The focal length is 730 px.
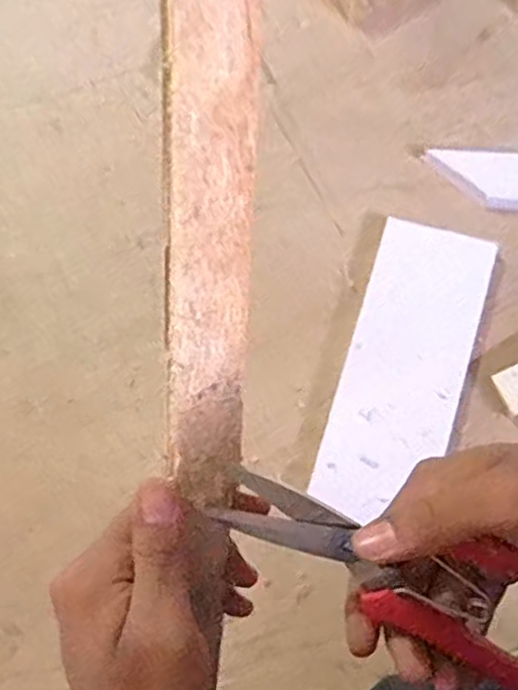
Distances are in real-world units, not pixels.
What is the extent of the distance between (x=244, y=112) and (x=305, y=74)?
0.63 m

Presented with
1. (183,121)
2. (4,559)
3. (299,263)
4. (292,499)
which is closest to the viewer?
(183,121)

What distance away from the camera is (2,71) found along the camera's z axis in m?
0.88

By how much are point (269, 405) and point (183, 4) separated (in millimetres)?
510

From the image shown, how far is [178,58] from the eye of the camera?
26.2cm

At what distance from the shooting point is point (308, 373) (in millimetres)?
746

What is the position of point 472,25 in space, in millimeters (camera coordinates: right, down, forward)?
(240, -356, 894)

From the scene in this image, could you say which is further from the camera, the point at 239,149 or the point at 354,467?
the point at 354,467

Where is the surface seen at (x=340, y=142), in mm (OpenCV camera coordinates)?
(90, -220, 852)

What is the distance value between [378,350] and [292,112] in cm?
30.1

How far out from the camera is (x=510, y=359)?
744mm

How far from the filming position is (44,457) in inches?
28.41

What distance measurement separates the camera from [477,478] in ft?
0.93

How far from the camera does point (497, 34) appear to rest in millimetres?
888

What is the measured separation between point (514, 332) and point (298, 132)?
0.33 meters

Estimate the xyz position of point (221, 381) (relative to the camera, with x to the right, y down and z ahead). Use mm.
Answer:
(-16, 16, 303)

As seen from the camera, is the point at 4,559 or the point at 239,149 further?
the point at 4,559

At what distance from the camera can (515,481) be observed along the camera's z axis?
0.914 ft

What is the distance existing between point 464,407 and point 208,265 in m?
0.50

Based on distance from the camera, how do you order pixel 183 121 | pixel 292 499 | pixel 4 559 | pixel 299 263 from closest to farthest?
pixel 183 121 → pixel 292 499 → pixel 4 559 → pixel 299 263

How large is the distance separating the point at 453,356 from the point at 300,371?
0.15 metres

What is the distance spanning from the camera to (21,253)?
798 millimetres

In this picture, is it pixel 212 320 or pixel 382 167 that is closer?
pixel 212 320
